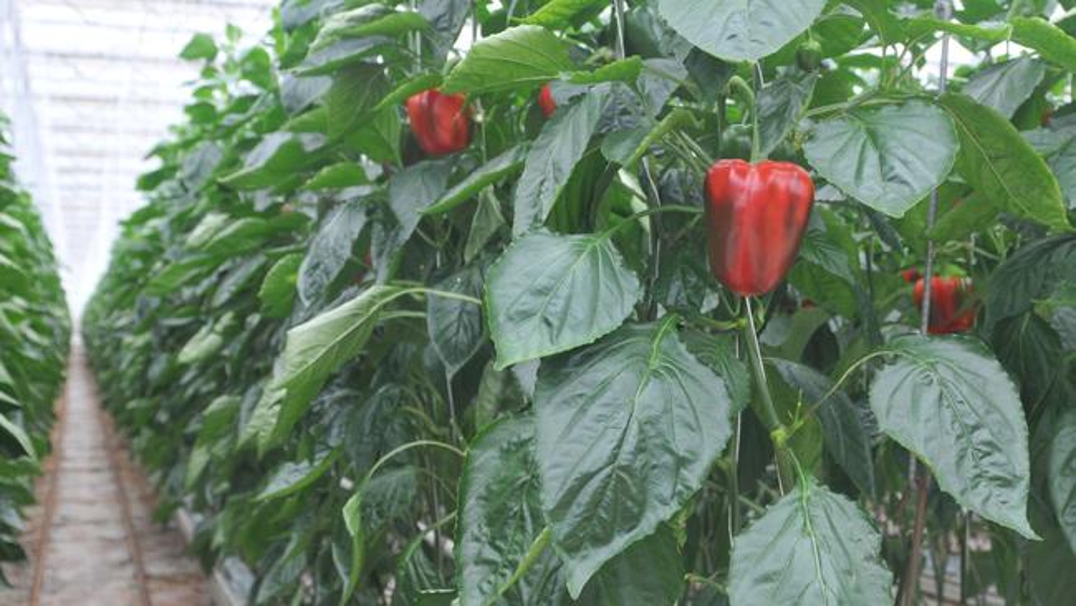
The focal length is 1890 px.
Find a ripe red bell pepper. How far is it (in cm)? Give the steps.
Pixel: (755, 222)
Edge pixels: (742, 293), (767, 161)
Size in pixels = √((767 − 742)² + (293 − 161)²) = 134 px
True size ≈ 9.3 cm
Depth = focal length × true size ÷ size in pixels = 1890 × 9.3 ÷ 134 = 131.2 cm
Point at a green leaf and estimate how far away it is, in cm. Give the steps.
Pixel: (624, 441)
Edge pixels: (568, 590), (674, 318)
Size in pixels = √((674 − 568)² + (590 − 318)²) = 292 px
True size ≈ 19.2 cm
Depth = focal length × true size ÷ size in pixels = 1890 × 19.2 ÷ 292 = 124.3 cm
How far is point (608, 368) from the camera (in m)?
1.288
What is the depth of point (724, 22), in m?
1.207
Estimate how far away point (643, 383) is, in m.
1.260
